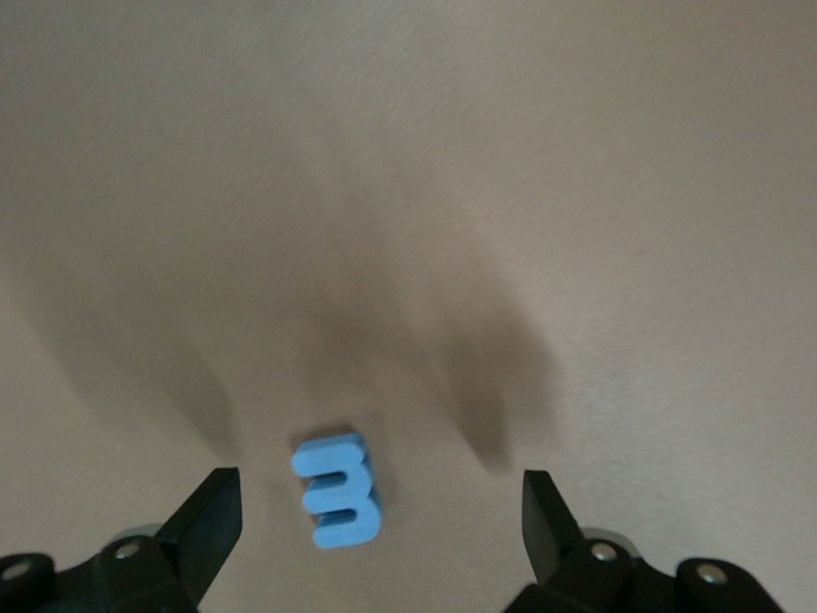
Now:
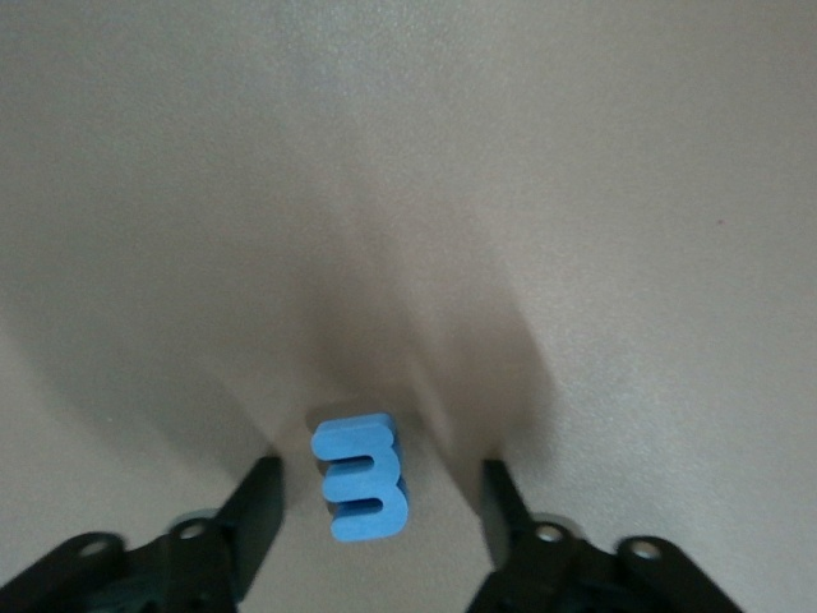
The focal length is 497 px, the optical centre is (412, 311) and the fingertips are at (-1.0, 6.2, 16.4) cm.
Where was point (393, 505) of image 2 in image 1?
[366, 515]
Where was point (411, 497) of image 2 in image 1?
[385, 505]
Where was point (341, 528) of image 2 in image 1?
[322, 536]
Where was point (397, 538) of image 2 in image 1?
[373, 544]
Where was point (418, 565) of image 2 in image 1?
[394, 569]
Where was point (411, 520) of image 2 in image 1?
[384, 528]
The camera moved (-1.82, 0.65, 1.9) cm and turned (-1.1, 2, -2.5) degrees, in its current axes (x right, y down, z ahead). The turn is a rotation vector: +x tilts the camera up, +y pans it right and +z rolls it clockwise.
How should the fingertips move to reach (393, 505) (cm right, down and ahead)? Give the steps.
In image 1: (366, 515)
Lens distortion: small
Corrected for the turn = (366, 515) rotated by (1.1, -2, 2.5) degrees = (340, 502)
Shift in x = 340 - 393 = -53 px
Pixels from centre = 340 - 412 = -72 px
Depth = (focal length * move right - pixels from centre * move ahead) / shift = (497 * (-1.82) - (-72) * 1.9) / (-53) = (-904.54 - (-136.8)) / (-53) = -767.74 / (-53) = 14.5 cm
Right of the camera = (x - centre x) * depth / focal length = (393 - 412) * 14.5 / 497 = -0.6 cm
Down from the camera = (y - centre y) * depth / focal length = (505 - 311) * 14.5 / 497 = 5.7 cm
Offset = (right, down, depth) - fingertips = (-0.6, 5.7, 14.5) - (-1.0, 6.2, 16.4) = (0.4, -0.5, -1.9) cm
If I closed now, would that point be between the fingertips? yes
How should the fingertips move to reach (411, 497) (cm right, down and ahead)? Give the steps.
In image 1: (385, 505)
Lens distortion: small
Corrected for the turn = (385, 505) rotated by (1.1, -2, 2.5) degrees = (360, 493)
Shift in x = 360 - 411 = -51 px
Pixels from centre = 360 - 412 = -52 px
Depth = (focal length * move right - pixels from centre * move ahead) / shift = (497 * (-1.82) - (-52) * 1.9) / (-51) = (-904.54 - (-98.8)) / (-51) = -805.74 / (-51) = 15.8 cm
Right of the camera = (x - centre x) * depth / focal length = (411 - 412) * 15.8 / 497 = 0.0 cm
Down from the camera = (y - centre y) * depth / focal length = (497 - 311) * 15.8 / 497 = 5.9 cm
Offset = (right, down, depth) - fingertips = (0.0, 5.9, 15.8) - (-1.0, 6.2, 16.4) = (1.0, -0.3, -0.6) cm
If I closed now, would that point be between the fingertips? yes
